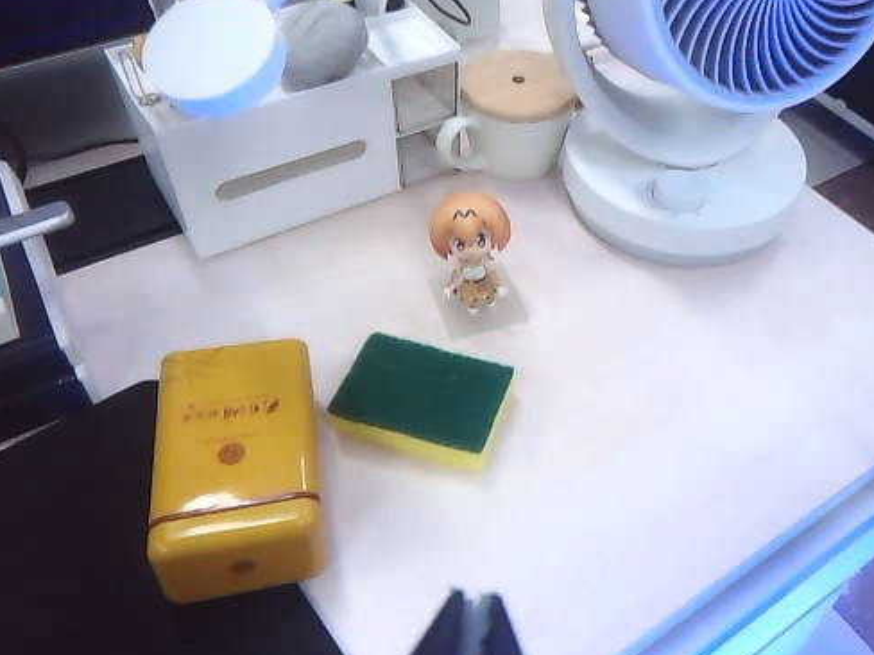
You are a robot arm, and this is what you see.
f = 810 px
Query: Which way should I jog the tool to line it up with the sponge at x=419, y=399, left or right? Use a full sentence.
Result: Relative to the gripper, the sponge at x=419, y=399 is on the left.
Query: Tool tip moves 0.22 m along its heading. Still short of the sponge at x=419, y=399 afterwards? Return a boolean.
Result: True
